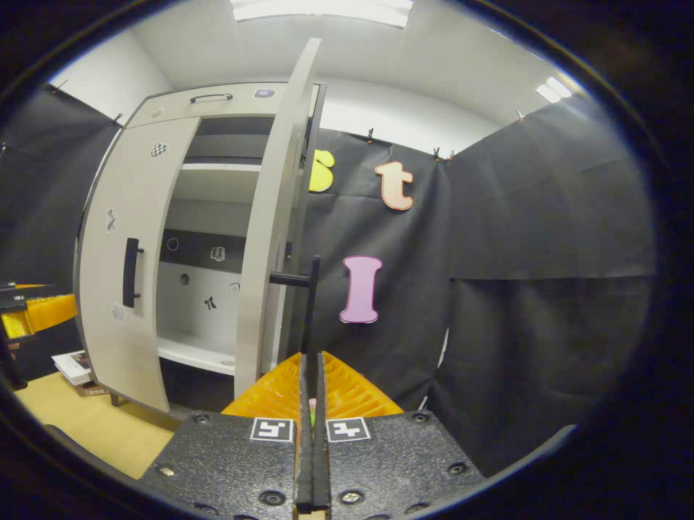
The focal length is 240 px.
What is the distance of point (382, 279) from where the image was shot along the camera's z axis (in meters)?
0.998

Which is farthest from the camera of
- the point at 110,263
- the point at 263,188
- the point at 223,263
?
the point at 223,263

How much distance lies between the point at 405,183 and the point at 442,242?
363 mm

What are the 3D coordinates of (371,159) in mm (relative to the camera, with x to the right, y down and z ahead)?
(139, -557, 1036)

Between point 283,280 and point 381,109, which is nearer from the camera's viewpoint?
point 283,280

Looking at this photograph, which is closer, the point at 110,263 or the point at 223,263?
the point at 110,263

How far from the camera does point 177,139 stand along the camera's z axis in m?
0.333

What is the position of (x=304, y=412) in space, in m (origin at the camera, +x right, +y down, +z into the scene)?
(-0.013, 0.067, 0.070)

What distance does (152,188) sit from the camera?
0.318 m

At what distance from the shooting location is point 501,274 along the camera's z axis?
76.8cm

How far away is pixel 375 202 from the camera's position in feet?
3.307

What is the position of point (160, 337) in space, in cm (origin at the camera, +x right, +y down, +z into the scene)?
(-48.2, 23.5, 42.8)

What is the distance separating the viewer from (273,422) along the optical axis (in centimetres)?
5.7

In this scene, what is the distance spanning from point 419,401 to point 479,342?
539 mm

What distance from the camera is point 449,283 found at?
1.042 m

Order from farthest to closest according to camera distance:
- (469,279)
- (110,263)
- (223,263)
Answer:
(469,279) > (223,263) > (110,263)

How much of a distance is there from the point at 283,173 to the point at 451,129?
5.069ft

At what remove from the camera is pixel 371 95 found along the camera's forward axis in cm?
109.8

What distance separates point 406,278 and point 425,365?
51.8 centimetres

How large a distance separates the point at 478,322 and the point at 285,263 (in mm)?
874

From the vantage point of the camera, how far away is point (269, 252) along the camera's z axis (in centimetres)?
13.7

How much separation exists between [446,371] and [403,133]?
1411 millimetres
